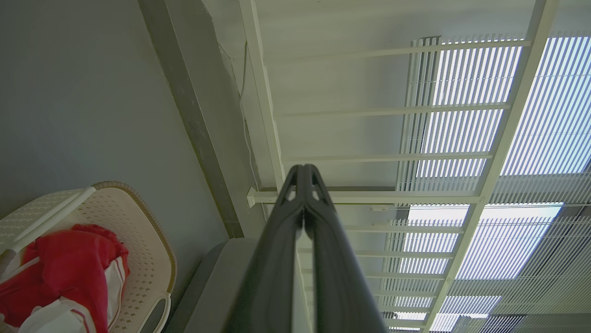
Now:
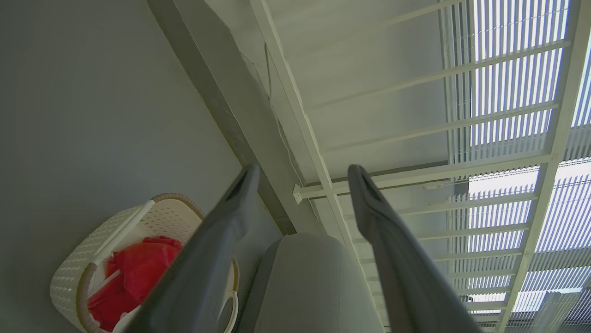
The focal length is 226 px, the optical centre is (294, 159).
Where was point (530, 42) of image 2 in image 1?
[479, 99]
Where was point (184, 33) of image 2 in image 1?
[162, 11]
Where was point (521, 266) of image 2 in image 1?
[442, 290]
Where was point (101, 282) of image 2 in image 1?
[15, 269]
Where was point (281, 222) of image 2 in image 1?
[230, 224]
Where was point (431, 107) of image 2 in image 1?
[389, 137]
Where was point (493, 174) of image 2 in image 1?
[430, 206]
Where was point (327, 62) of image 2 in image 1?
[303, 74]
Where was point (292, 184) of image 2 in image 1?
[248, 187]
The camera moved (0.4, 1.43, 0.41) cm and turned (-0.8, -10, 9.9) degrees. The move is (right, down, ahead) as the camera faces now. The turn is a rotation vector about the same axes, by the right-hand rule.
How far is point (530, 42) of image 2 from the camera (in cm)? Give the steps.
Match in image 1: (479, 99)
Lens distortion: too large to triangulate
Depth ≈ 66.7 cm
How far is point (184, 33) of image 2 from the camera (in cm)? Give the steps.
Match in image 1: (162, 11)
Lens distortion: small
Without the rotation = (162, 11) rotated by (0.8, 10, -9.9) degrees = (188, 40)
Shift in y = 40 - 33 = 7 px, too small to triangulate
Depth ≈ 60.3 cm
